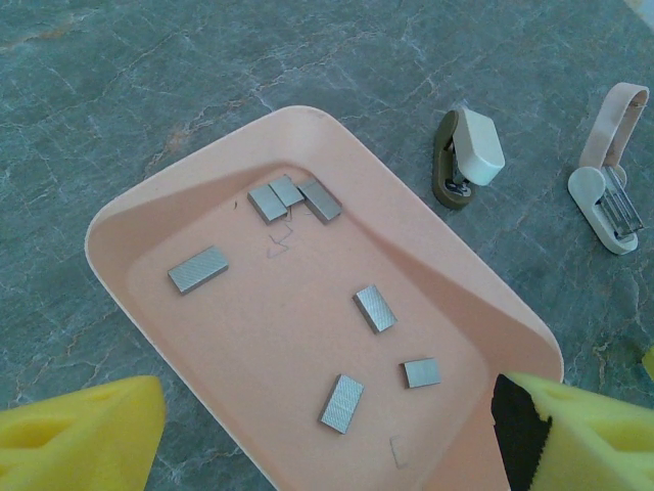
How far would my fingertips travel in a straight line to get to the pink-and-white stapler @ (605, 194)? Use a full sentence. Answer: Measured from the fingertips, the pink-and-white stapler @ (605, 194) is 11.1 in away.
How far forward along the gripper's pointing direction does the salmon-pink tray @ (460, 297) sit relative to the gripper's fingertips? Use a full sentence. Answer: The forward offset of the salmon-pink tray @ (460, 297) from the gripper's fingertips along the gripper's pointing direction is 4.2 in.
With respect to the gripper, is the salmon-pink tray @ (460, 297) located on the left or on the right? Use a full sentence. Answer: The side of the gripper that the salmon-pink tray @ (460, 297) is on is the right.
